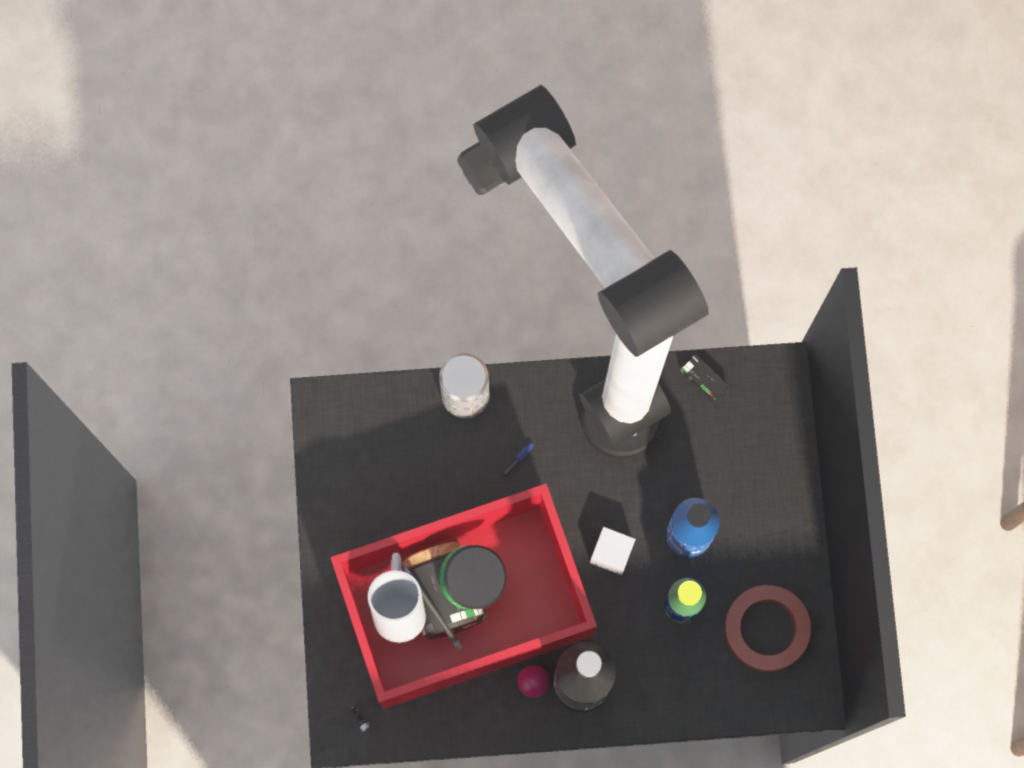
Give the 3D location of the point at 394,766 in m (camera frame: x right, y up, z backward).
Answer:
(-0.196, -0.637, -3.821)

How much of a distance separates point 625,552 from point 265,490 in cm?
100.8

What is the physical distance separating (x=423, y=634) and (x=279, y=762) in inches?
33.97

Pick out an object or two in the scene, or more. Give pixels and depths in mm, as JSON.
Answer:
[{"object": "bottle", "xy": [692, 527], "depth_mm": 2991}, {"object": "ball", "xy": [533, 681], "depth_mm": 3058}]

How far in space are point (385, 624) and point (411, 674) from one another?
16.1cm

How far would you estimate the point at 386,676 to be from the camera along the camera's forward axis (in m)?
3.099

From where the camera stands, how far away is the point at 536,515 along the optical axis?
3.146 m

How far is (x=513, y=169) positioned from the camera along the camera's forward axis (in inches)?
105.47

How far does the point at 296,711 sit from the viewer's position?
3.840 metres

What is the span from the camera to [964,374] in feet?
13.006

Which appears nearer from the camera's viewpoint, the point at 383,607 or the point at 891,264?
the point at 383,607

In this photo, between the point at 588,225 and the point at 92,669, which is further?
the point at 92,669

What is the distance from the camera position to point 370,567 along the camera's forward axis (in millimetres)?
3130

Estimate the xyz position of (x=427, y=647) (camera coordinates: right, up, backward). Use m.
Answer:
(-0.114, -0.357, -3.107)

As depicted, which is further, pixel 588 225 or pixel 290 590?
pixel 290 590

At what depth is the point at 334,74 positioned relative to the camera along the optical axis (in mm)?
4079

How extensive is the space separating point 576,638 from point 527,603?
0.096 m

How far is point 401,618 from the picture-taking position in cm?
294.5
